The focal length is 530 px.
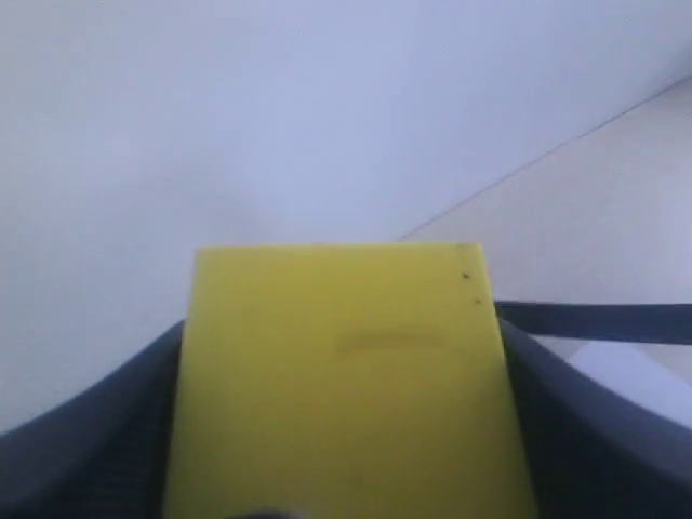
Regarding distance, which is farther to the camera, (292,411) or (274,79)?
(274,79)

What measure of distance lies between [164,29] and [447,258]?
239 millimetres

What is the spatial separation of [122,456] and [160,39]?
258 mm

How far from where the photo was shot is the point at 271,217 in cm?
41.5

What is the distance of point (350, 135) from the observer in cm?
42.1

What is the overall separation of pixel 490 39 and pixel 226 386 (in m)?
0.44

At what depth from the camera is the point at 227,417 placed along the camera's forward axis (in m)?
0.10

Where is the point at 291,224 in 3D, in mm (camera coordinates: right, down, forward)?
(-43, -9, 434)

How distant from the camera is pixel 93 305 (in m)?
0.35

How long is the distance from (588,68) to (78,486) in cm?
66.0

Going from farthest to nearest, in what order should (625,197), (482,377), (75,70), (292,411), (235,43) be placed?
(625,197) > (235,43) > (75,70) > (482,377) > (292,411)

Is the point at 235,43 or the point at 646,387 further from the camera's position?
the point at 646,387

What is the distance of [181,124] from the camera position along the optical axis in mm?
323

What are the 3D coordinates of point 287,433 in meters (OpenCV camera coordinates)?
(-0.007, 0.026, 0.070)

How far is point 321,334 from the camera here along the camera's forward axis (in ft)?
0.35

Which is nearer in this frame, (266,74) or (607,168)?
(266,74)

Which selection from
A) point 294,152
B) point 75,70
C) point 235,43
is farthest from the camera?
point 294,152

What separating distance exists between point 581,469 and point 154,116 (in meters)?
0.29

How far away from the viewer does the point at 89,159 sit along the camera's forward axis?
0.980 feet

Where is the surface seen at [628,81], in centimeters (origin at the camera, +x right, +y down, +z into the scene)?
(37.0, -20.0, 69.8)

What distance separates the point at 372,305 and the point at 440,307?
14mm

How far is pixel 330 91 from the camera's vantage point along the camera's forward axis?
38.3cm

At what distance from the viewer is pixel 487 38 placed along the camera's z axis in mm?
462
